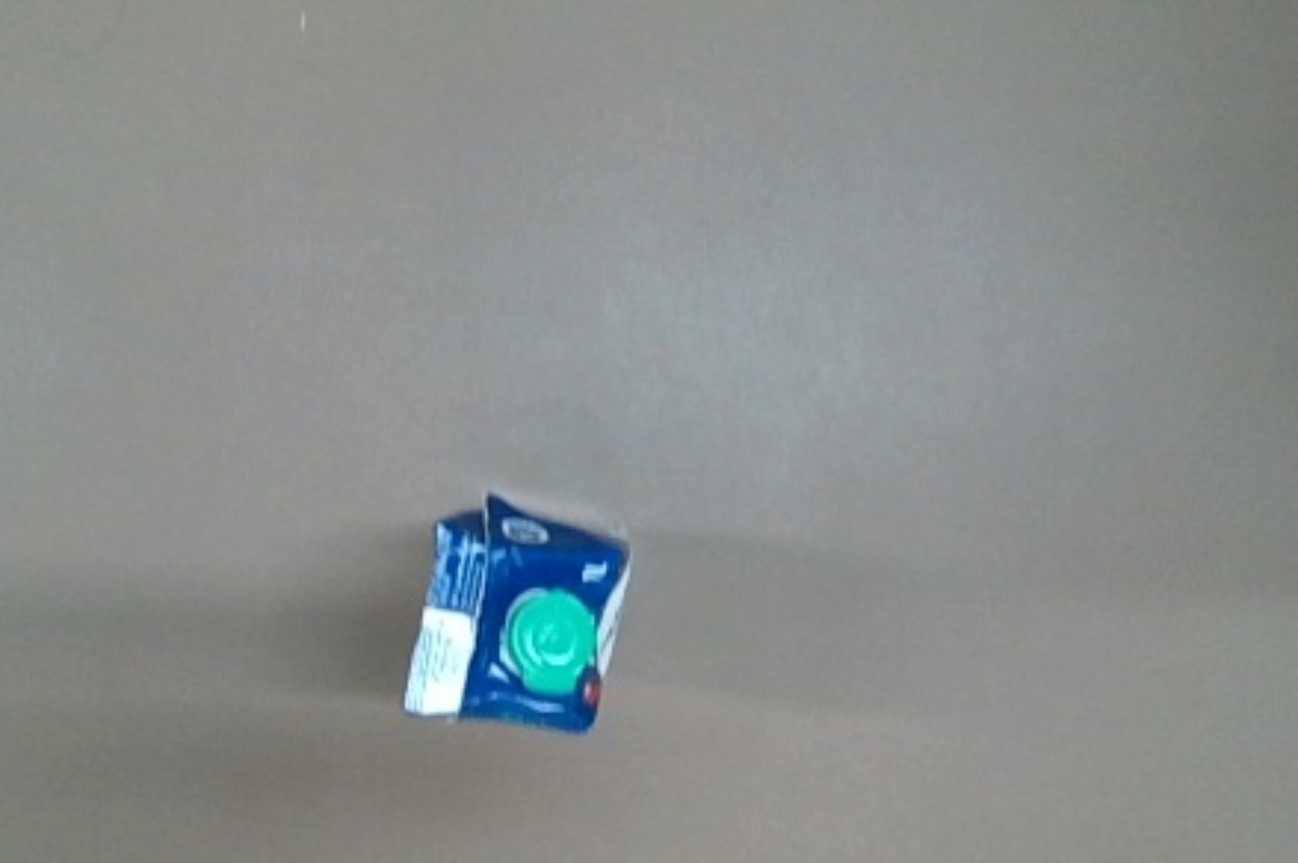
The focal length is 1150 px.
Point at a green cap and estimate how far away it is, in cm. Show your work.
Position in the image: (548, 628)
Edge pixels: (551, 589), (551, 696)
Size in the image = 696 - 589 = 107 px
Real size ≈ 4.5 cm
Distance from the camera = focal length × real size / size in the image = 1150 × 4.5 / 107 = 48.4 cm
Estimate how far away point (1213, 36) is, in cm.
58.9
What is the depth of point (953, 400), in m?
0.602
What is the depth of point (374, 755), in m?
0.613
